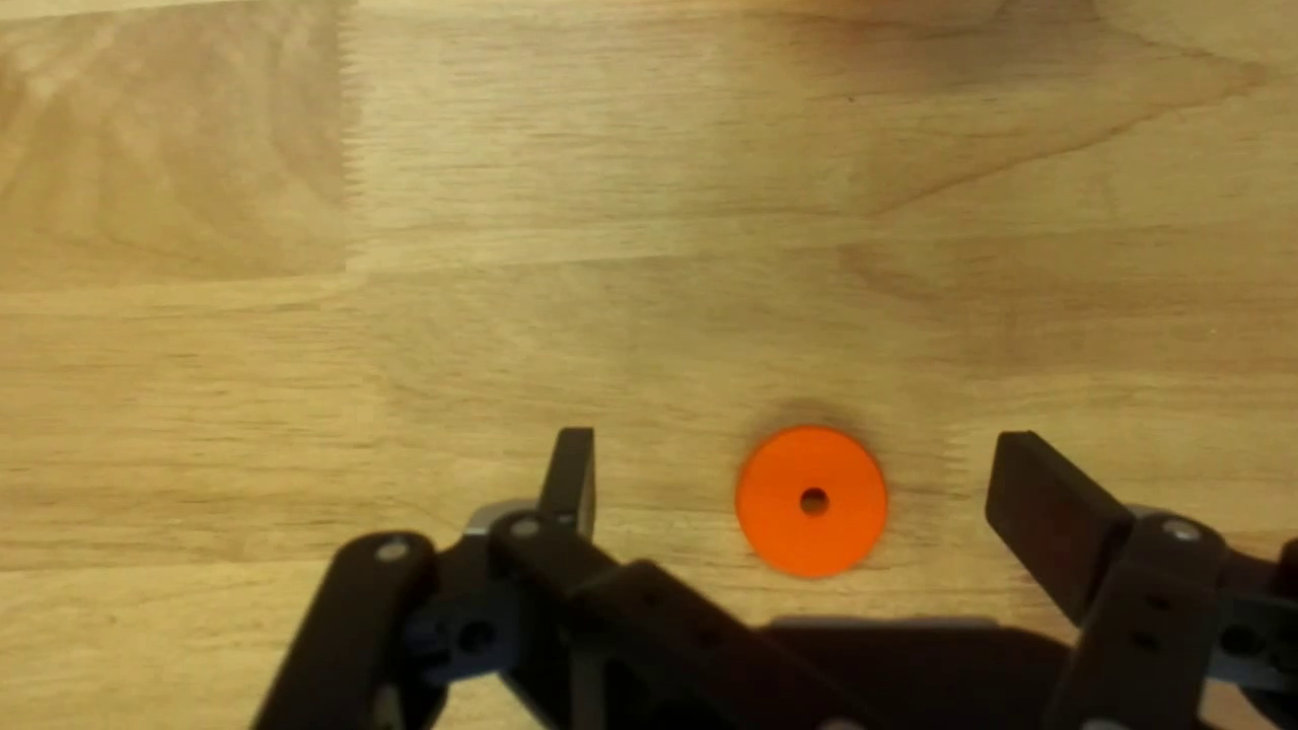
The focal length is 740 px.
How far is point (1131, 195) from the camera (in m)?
0.186
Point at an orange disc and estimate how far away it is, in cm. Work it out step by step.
Location: (808, 495)
Opposite edges: (811, 426), (811, 577)
Span in pixels = 577 - 426 = 151 px
True span: about 3.6 cm
Depth = focal length * true span / span in pixels = 740 * 3.6 / 151 = 17.6 cm
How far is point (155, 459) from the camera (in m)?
0.201
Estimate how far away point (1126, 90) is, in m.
0.186
